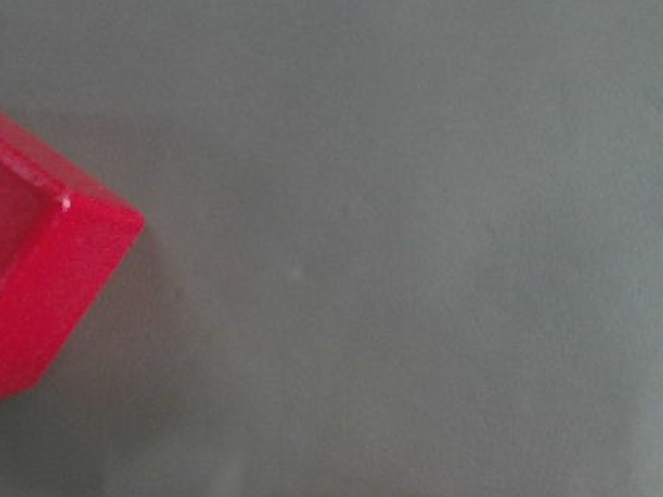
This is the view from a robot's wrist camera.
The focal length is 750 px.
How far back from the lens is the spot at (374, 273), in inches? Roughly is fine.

7 inches.

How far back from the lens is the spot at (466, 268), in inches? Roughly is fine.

7 inches.

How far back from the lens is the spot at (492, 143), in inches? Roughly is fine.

7 inches.

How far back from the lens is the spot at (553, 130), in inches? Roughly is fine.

7 inches.

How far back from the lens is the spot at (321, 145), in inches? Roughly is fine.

7 inches.

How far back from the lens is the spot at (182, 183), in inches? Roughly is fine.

7 inches.

